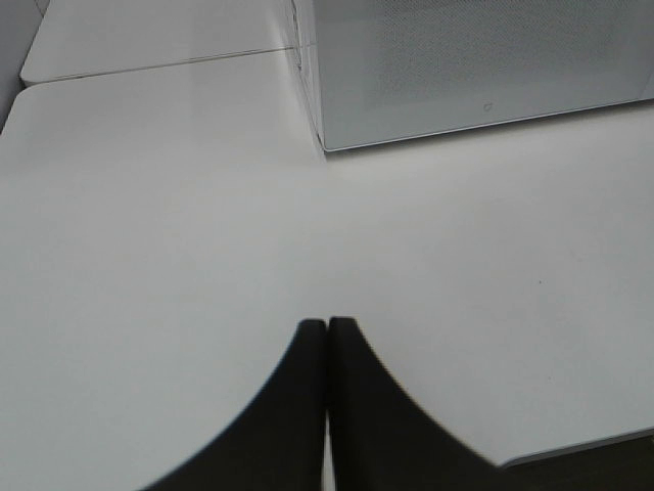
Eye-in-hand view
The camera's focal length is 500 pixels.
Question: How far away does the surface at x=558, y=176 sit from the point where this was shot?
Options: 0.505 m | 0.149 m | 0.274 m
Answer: 0.505 m

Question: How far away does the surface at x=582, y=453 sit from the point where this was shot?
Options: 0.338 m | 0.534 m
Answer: 0.338 m

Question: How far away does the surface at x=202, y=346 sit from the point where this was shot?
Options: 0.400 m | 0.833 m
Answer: 0.400 m

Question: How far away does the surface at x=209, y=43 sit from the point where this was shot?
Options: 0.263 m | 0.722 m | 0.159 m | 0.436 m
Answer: 0.722 m

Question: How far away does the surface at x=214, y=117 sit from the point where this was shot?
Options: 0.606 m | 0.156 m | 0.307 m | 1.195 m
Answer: 0.606 m

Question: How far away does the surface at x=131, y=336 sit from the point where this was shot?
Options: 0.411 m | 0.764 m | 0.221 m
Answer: 0.411 m

